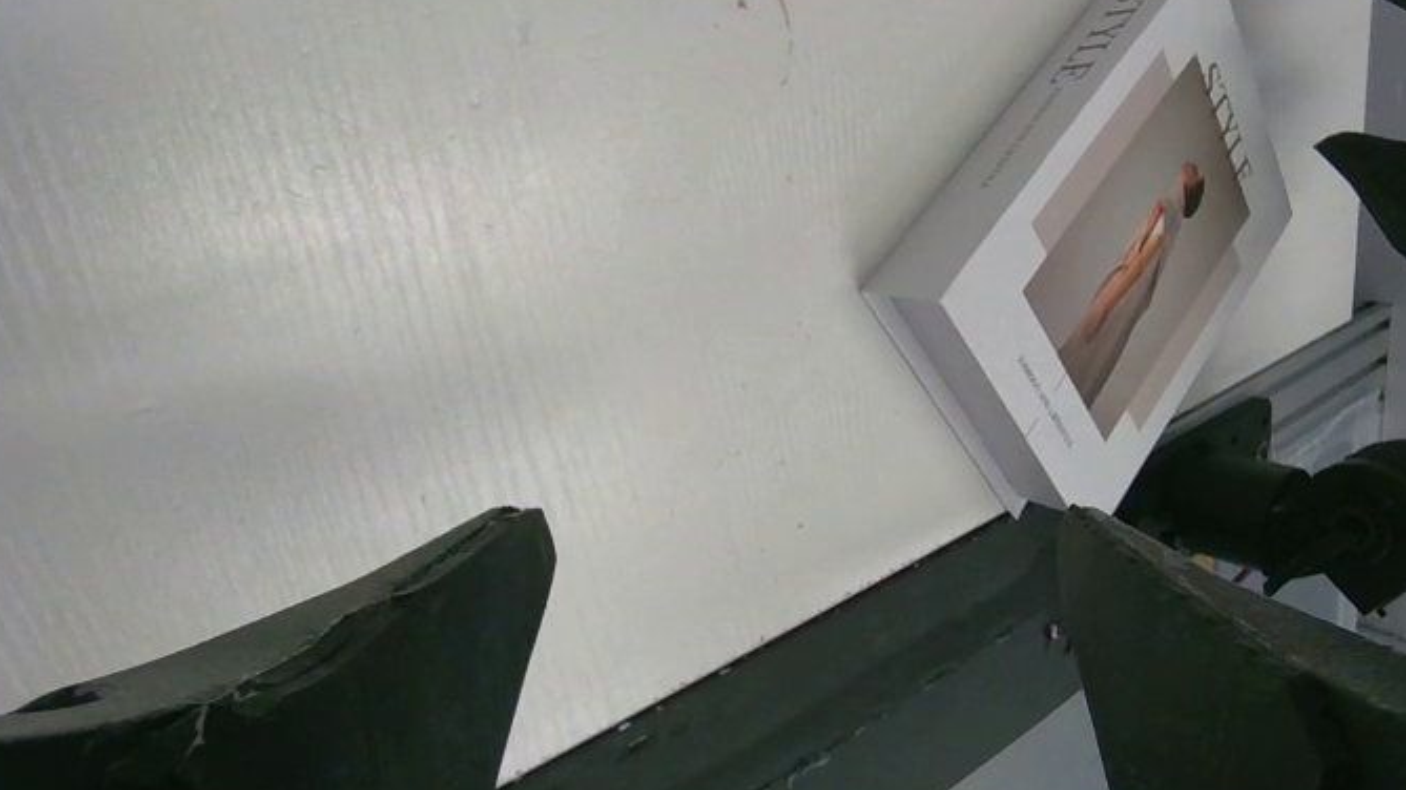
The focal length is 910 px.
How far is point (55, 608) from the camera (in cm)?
21.5
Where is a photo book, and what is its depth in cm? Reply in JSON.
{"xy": [1064, 280], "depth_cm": 37.0}
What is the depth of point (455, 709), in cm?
11.3
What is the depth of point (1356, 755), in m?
0.07
